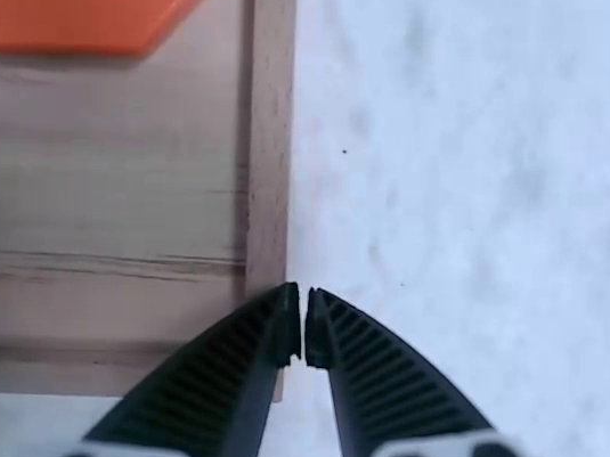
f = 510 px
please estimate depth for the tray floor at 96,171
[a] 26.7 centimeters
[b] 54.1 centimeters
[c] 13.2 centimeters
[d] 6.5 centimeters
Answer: c
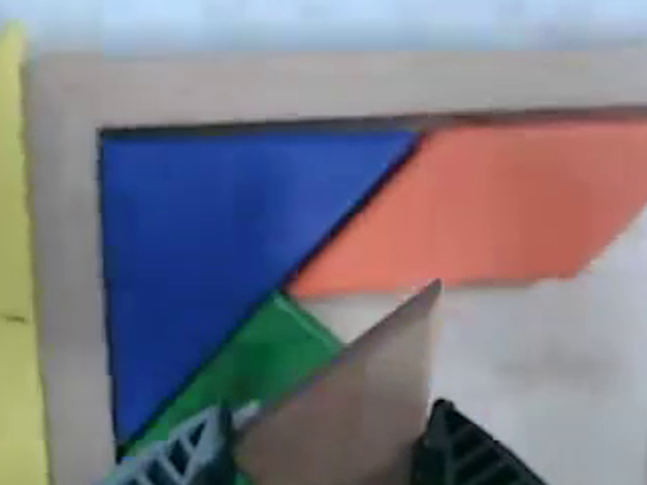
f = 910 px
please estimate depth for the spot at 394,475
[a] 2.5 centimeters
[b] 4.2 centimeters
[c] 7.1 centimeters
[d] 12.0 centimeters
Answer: d
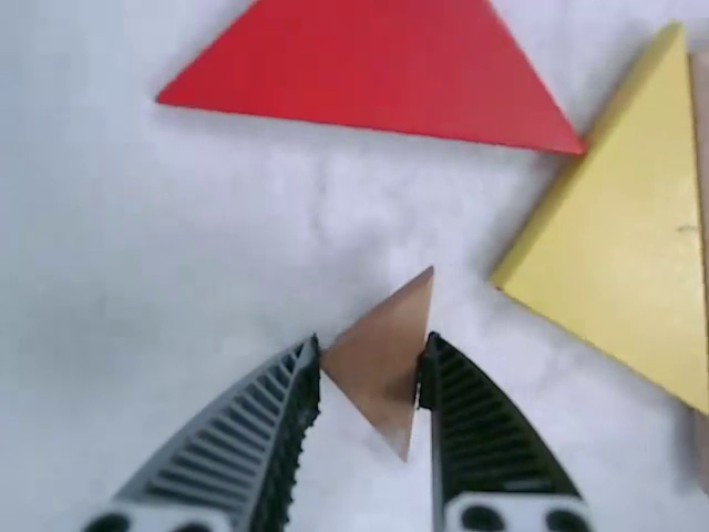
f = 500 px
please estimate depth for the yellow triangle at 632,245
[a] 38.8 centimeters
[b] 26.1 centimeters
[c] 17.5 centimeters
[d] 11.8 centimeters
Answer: d
